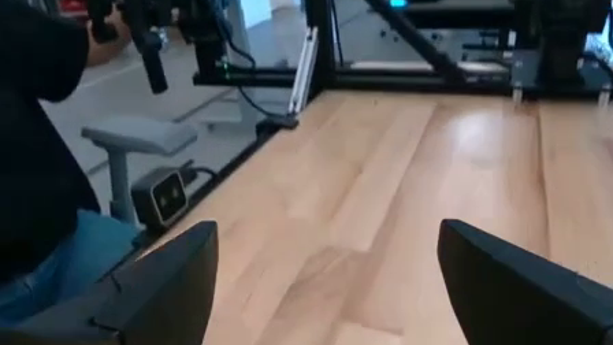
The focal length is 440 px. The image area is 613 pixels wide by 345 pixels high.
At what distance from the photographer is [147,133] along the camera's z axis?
0.89m

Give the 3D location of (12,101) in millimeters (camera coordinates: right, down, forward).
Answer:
(-457, -110, 671)

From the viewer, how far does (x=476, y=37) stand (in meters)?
1.10

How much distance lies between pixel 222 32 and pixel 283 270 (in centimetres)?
60.5

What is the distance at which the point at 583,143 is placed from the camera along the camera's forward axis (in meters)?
0.52

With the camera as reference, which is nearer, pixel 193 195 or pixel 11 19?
pixel 193 195

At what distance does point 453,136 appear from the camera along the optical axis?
57.0cm

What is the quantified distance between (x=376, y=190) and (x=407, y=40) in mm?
326

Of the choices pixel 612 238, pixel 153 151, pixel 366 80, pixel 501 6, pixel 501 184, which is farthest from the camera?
pixel 501 6

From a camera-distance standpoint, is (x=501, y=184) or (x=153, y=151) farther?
(x=153, y=151)

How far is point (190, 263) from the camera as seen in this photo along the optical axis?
8.4 centimetres

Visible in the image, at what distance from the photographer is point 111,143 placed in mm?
911

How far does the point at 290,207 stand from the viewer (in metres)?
0.46

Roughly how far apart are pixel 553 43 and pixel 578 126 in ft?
0.46

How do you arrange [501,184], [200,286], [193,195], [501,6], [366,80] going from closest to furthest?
1. [200,286]
2. [501,184]
3. [193,195]
4. [366,80]
5. [501,6]

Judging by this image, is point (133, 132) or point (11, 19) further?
point (133, 132)

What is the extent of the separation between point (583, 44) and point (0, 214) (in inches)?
34.40

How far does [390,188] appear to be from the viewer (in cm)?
47.2

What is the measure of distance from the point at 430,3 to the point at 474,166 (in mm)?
757

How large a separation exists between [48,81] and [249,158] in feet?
1.33

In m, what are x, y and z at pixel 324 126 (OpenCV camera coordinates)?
(0.026, -0.066, 0.638)

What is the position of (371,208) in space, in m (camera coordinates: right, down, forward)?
(0.063, 0.035, 0.441)

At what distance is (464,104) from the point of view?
66.2 centimetres
